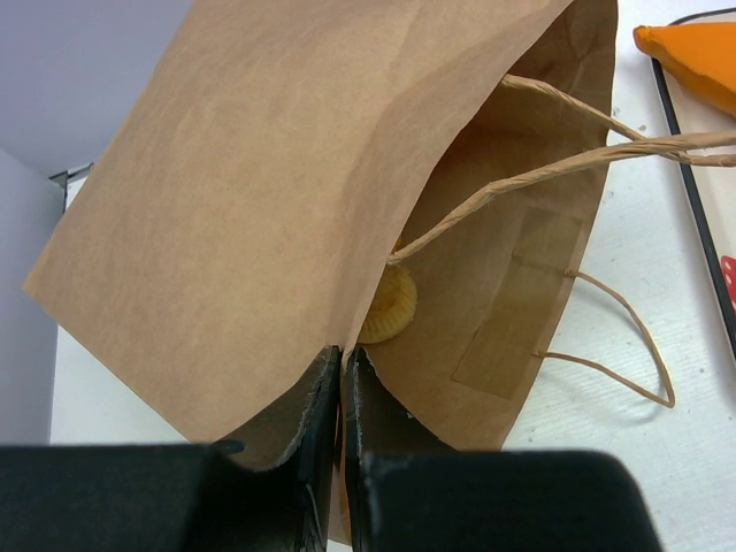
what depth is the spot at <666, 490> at 10.4 inches
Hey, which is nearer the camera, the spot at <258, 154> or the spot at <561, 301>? the spot at <258, 154>
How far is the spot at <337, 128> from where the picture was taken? 8.1 inches
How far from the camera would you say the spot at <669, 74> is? 14.4 inches
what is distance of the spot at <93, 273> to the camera 10.5 inches
